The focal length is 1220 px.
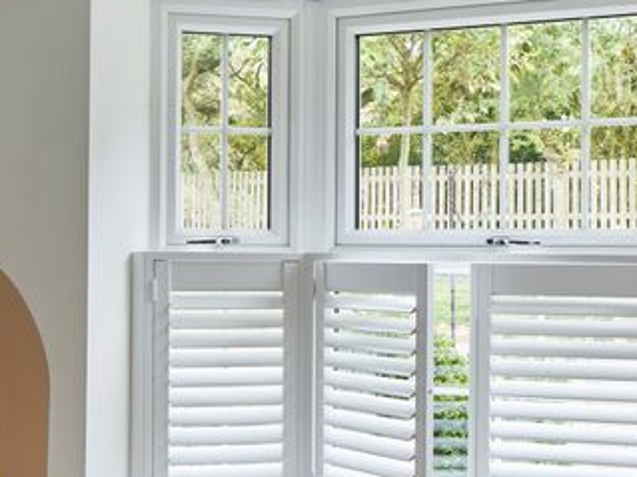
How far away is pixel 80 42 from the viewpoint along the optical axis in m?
3.87

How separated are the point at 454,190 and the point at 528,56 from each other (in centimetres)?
48

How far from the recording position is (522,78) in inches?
150

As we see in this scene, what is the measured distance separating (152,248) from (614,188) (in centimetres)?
149

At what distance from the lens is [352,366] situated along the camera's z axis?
382 cm

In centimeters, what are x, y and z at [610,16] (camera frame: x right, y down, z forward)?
(89, -68, 372)

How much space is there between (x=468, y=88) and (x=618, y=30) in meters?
0.50

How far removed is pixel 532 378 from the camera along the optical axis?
358cm

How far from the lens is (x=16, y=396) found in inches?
155

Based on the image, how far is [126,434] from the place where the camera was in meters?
3.94

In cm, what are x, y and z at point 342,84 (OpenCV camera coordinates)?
(8, -51, 403)

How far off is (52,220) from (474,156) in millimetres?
1354

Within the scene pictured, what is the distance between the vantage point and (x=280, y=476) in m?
3.95

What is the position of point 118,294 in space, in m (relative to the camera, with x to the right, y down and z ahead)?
(-0.64, 0.18, 3.93)

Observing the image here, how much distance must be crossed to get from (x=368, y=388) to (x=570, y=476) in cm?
67

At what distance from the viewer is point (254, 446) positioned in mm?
3949

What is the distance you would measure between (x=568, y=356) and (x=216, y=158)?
136 centimetres

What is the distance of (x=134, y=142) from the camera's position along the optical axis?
157 inches
